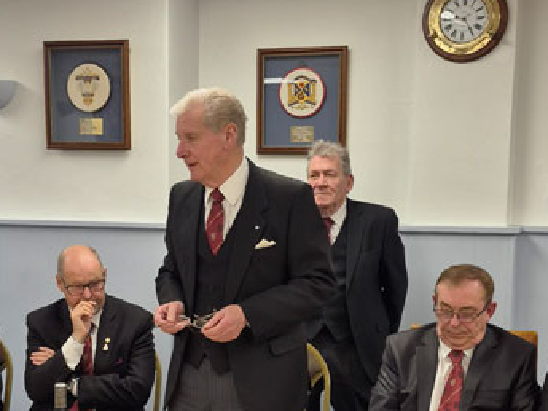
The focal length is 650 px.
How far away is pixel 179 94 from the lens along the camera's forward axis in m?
3.43

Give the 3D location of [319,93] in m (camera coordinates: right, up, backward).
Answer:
(0.24, 0.58, -3.36)

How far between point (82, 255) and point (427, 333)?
4.08 feet

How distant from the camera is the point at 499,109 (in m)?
3.00

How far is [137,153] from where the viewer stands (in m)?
3.45

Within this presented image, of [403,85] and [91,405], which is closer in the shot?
[91,405]

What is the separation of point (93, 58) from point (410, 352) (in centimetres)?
231

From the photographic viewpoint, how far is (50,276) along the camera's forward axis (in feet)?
11.7

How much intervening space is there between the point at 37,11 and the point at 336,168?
192 centimetres

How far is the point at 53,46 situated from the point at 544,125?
254 cm

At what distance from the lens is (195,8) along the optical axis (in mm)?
3531

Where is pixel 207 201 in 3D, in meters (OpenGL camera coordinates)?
(-0.18, 0.01, -1.80)

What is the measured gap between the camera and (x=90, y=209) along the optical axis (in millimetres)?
3550

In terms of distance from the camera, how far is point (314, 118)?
3382 mm

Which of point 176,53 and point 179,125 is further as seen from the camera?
point 176,53

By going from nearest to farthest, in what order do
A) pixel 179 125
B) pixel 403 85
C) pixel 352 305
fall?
pixel 179 125, pixel 352 305, pixel 403 85

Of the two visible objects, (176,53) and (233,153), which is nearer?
(233,153)

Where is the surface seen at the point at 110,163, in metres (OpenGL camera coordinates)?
(-0.86, 0.22, -3.50)

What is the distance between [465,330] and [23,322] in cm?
258

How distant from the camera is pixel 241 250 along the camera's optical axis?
1715mm

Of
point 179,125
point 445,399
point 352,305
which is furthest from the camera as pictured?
point 352,305

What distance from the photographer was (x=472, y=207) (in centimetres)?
307

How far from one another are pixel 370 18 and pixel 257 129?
82 cm
